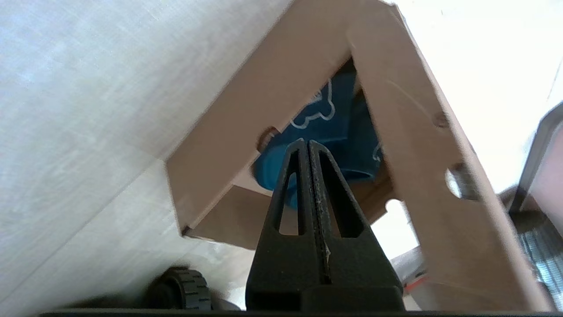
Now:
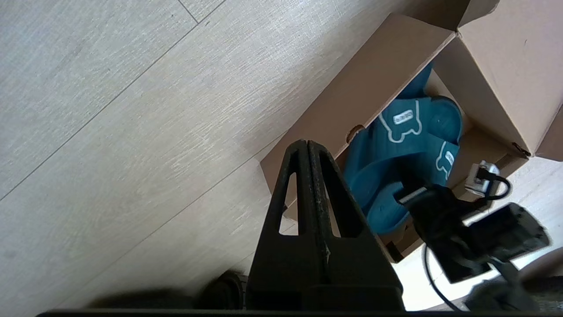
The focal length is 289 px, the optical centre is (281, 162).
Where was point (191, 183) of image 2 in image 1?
[89, 190]
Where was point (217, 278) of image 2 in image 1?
[159, 278]
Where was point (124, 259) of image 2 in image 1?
[30, 282]
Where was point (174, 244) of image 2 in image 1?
[92, 255]
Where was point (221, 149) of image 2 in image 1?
[117, 145]
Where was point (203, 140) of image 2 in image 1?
[89, 138]
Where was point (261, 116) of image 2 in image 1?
[161, 99]
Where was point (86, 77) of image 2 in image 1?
out of view
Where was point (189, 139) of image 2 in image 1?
[66, 139]
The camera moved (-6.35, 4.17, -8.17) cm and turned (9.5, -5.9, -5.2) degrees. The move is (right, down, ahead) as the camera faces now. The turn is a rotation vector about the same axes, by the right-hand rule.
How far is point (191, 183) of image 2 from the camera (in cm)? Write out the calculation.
Same point in image 1: (89, 190)
Lens distortion: small
Without the rotation = (89, 190) rotated by (-9.5, 5.9, 5.2) degrees = (122, 220)
Parallax in x = 122 - 191 = -69 px
Pixels from centre = 122 - 281 = -159 px
Depth = (focal length * move right - pixels from centre * move ahead) / parallax = (289 * (-6.35) - (-159) * (-8.17)) / (-69) = (-1835.15 - 1299.03) / (-69) = -3134.18 / (-69) = 45.4 cm
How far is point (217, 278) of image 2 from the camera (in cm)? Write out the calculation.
Same point in image 1: (159, 278)
Lens distortion: small
Without the rotation = (159, 278) rotated by (-9.5, 5.9, 5.2) degrees = (172, 321)
Parallax in x = 172 - 217 = -45 px
Pixels from centre = 172 - 281 = -109 px
Depth = (focal length * move right - pixels from centre * move ahead) / parallax = (289 * (-6.35) - (-109) * (-8.17)) / (-45) = (-1835.15 - 890.53) / (-45) = -2725.68 / (-45) = 60.6 cm
